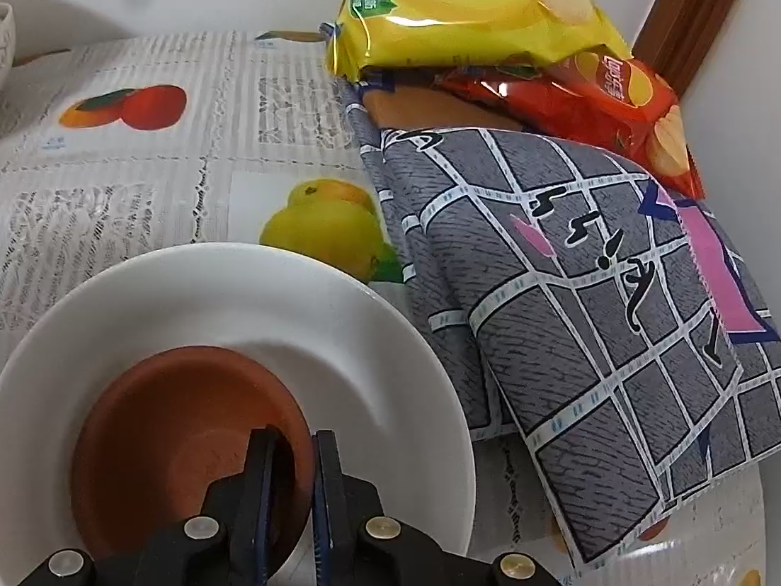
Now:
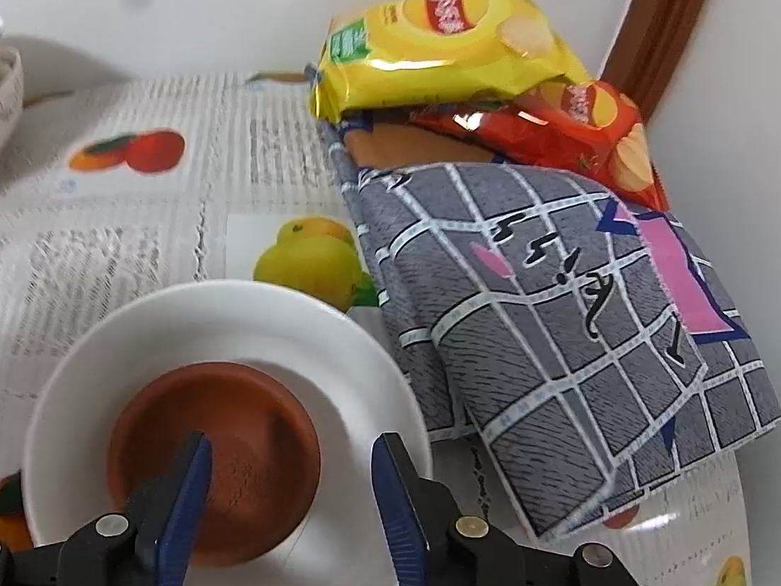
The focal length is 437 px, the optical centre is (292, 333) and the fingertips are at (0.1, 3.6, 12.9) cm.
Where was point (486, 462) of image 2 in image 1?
[523, 467]
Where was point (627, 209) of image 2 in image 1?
[667, 193]
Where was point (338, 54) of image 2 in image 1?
[359, 7]
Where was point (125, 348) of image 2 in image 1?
[105, 320]
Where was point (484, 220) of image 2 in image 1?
[523, 192]
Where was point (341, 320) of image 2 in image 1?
[365, 295]
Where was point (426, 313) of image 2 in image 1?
[464, 292]
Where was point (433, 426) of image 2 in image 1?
[465, 424]
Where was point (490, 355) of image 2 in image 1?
[539, 346]
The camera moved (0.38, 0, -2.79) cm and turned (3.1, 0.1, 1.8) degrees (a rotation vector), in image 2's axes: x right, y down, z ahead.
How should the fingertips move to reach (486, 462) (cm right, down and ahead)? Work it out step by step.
Match in image 1: (523, 467)
Lens distortion: too large to triangulate
Estimated depth ≈ 17.1 cm
Right of the camera ≈ 8.4 cm
Down from the camera ≈ 5.6 cm
Offset = (right, down, depth) - fingertips = (8.4, 5.6, 17.1) - (0.1, 3.6, 12.9) = (8.3, 2.0, 4.2) cm
If I closed now, would that point be between the fingertips? no
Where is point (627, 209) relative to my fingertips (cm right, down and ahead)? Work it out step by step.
Match in image 1: (667, 193)
Lens distortion: too large to triangulate
Estimated depth ≈ 19.8 cm
Right of the camera ≈ 20.2 cm
Down from the camera ≈ -7.4 cm
Offset = (right, down, depth) - fingertips = (20.2, -7.4, 19.8) - (0.1, 3.6, 12.9) = (20.1, -11.0, 6.9) cm
If I closed now, would that point be between the fingertips? no
